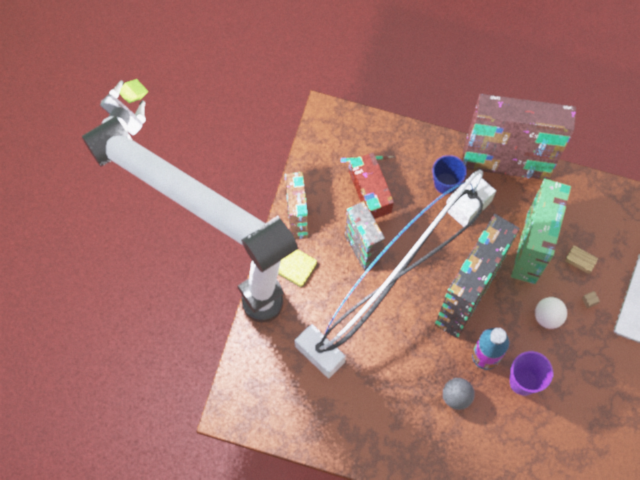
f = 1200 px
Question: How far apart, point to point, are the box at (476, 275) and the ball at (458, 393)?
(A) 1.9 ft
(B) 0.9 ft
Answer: (B)

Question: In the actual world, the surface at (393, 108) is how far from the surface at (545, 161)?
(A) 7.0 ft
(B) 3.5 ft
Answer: (B)

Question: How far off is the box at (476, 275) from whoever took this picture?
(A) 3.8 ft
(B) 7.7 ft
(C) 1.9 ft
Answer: (B)

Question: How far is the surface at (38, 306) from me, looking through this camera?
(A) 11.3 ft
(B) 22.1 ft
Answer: (A)

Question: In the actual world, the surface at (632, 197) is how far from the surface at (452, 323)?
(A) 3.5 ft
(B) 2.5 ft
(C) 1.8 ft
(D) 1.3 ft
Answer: (C)

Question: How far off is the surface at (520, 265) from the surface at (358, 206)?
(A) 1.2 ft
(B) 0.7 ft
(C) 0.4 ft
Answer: (A)

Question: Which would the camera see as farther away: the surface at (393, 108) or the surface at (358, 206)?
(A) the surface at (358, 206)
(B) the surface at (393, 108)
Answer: (B)

